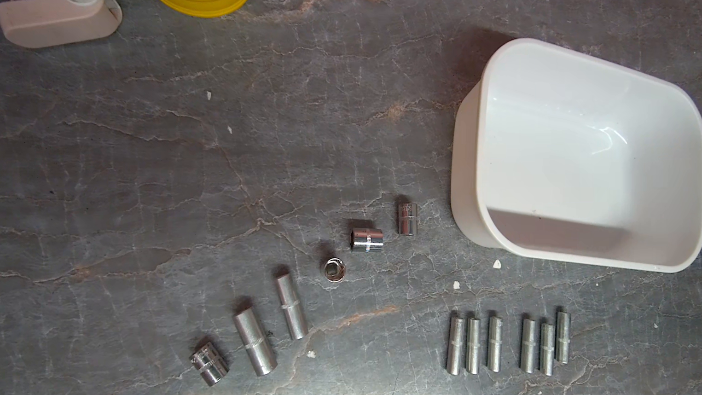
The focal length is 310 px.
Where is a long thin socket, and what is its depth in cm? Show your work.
Position in the image: (252, 333)
Endpoints: (243, 311), (268, 372)
Span in pixels = √((268 - 243)² + (372 - 311)²) = 66 px
Physical span ≈ 4.8 cm
Distance from the camera = focal length · physical span / span in pixels = 310 · 4.8 / 66 = 22.5 cm
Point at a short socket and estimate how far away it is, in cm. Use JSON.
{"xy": [365, 235], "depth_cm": 25.6}
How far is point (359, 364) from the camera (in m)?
0.267
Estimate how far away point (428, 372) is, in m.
0.283
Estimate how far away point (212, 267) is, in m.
0.241
